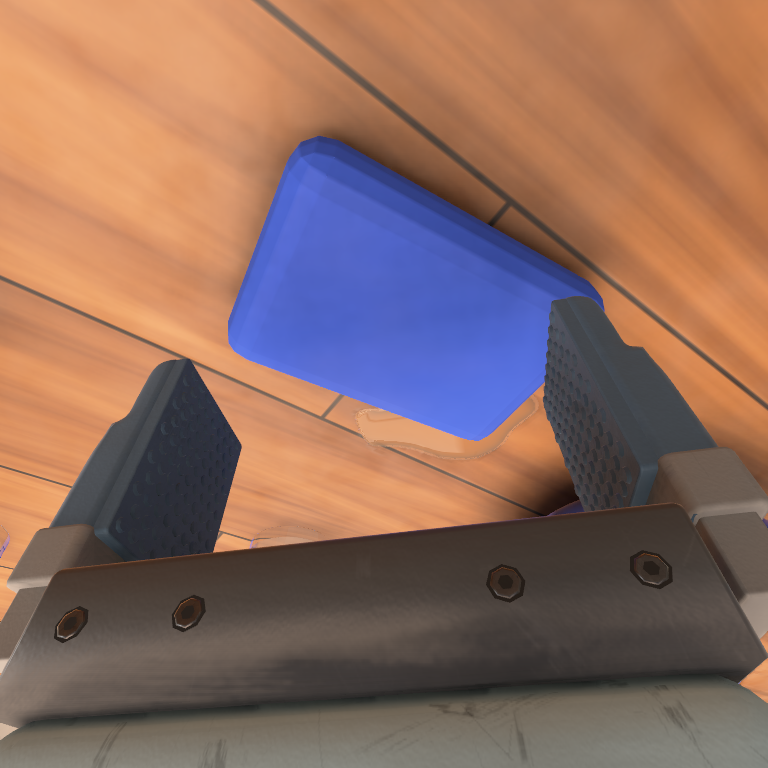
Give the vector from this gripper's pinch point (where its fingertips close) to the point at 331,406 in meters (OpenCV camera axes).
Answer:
(-0.025, 0.012, 0.108)

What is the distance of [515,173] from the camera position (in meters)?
0.162

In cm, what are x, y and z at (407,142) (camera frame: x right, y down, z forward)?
(0.8, -8.1, 15.5)

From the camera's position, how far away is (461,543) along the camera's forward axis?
0.209 feet

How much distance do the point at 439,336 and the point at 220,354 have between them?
0.106m

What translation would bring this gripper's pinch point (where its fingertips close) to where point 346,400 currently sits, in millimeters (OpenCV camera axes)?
(-17, 9, 105)

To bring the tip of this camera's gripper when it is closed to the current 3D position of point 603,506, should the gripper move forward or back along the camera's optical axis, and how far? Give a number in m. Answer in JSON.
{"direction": "back", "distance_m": 0.035}

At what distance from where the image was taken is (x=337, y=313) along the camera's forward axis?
165mm

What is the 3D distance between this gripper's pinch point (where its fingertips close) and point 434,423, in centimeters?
8.1

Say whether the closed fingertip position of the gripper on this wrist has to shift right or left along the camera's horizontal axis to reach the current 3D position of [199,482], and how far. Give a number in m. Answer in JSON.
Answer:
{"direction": "left", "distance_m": 0.046}

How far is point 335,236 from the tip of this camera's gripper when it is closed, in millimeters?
50

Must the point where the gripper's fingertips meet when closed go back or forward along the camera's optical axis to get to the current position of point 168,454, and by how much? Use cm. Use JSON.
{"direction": "back", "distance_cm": 2.3}

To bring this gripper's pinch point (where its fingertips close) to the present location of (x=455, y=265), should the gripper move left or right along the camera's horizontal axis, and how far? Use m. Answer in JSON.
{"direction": "right", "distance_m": 0.026}

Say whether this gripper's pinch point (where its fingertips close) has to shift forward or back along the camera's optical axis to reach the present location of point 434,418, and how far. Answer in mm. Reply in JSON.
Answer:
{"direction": "forward", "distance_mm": 71}

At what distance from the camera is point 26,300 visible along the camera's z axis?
194 millimetres

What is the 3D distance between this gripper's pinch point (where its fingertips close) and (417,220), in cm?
5.4

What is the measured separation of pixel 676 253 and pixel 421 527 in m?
0.225

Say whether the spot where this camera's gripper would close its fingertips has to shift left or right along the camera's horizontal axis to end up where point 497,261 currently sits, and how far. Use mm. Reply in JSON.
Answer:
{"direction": "right", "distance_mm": 41}

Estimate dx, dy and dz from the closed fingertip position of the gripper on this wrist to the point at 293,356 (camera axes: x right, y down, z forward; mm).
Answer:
(-33, -10, 46)

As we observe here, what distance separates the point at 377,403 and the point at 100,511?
0.121 metres
